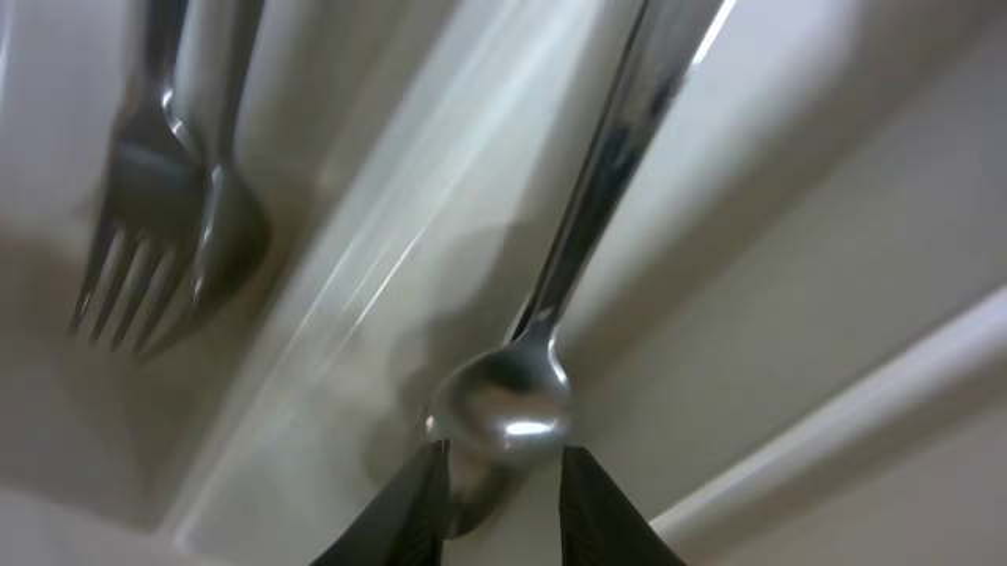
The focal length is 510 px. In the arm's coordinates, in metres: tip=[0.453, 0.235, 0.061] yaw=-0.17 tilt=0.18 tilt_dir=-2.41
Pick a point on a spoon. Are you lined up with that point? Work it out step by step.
Spoon: pixel (501, 400)
Where the gripper would land: (523, 288)
Error right in the image ≈ -0.004 m
Error up in the image ≈ -0.026 m
Image right, in the arm's axes = (cos(yaw), sin(yaw)) = (cos(-0.17), sin(-0.17)) = (0.986, -0.169)
Image up, in the arm's axes = (-sin(yaw), cos(yaw)) = (0.169, 0.986)
Move = error right × image right + error up × image up = -0.004 × (0.986, -0.169) + (-0.026) × (0.169, 0.986) = (-0.008, -0.025) m
New position = tip + move = (0.453, 0.235) + (-0.008, -0.025) = (0.445, 0.210) m
Distance to move = √((-0.008)² + (-0.025)²) = 0.026 m
Lined up (within 0.02 m)? 0.026 ≥ 0.02, so no
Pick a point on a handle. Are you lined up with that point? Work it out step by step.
Handle: pixel (677, 25)
Where the gripper would land: (523, 288)
Error right in the image ≈ 0.031 m
Error up in the image ≈ 0.067 m
Image right, in the arm's axes = (cos(yaw), sin(yaw)) = (cos(-0.17), sin(-0.17)) = (0.986, -0.169)
Image up, in the arm's axes = (-sin(yaw), cos(yaw)) = (0.169, 0.986)
Move = error right × image right + error up × image up = 0.031 × (0.986, -0.169) + 0.067 × (0.169, 0.986) = (0.042, 0.061) m
New position = tip + move = (0.453, 0.235) + (0.042, 0.061) = (0.495, 0.296) m
Distance to move = √(0.042² + 0.061²) = 0.074 m
Lined up (within 0.02 m)? 0.074 ≥ 0.02, so no
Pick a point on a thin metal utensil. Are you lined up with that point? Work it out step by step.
Thin metal utensil: pixel (151, 206)
Where the gripper would land: (523, 288)
Error right in the image ≈ -0.098 m
Error up in the image ≈ 0.025 m
Image right, in the arm's axes = (cos(yaw), sin(yaw)) = (cos(-0.17), sin(-0.17)) = (0.986, -0.169)
Image up, in the arm's axes = (-sin(yaw), cos(yaw)) = (0.169, 0.986)
Move = error right × image right + error up × image up = -0.098 × (0.986, -0.169) + 0.025 × (0.169, 0.986) = (-0.092, 0.041) m
New position = tip + move = (0.453, 0.235) + (-0.092, 0.041) = (0.361, 0.276) m
Distance to move = √((-0.092)² + 0.041²) = 0.101 m
Lined up (within 0.02 m)? 0.101 ≥ 0.02, so no
